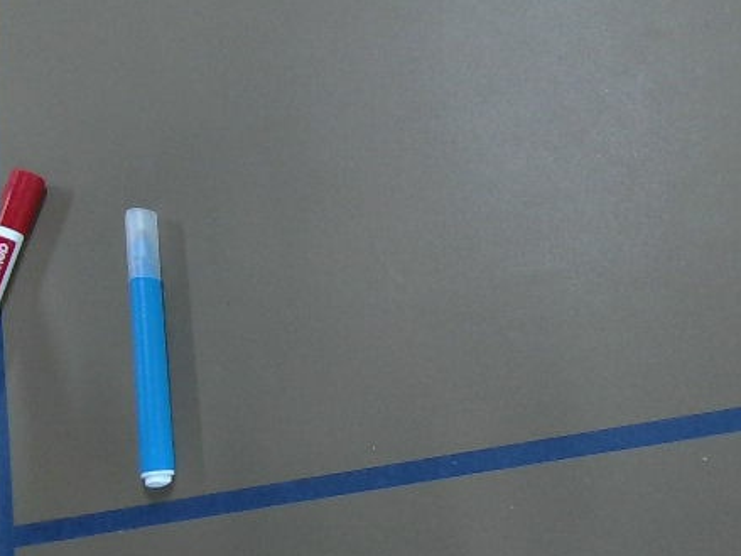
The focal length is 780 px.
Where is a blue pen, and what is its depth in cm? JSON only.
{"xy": [151, 352], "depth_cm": 36.2}
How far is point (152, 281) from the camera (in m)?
0.37
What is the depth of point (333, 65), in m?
0.39
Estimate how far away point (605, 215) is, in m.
0.36
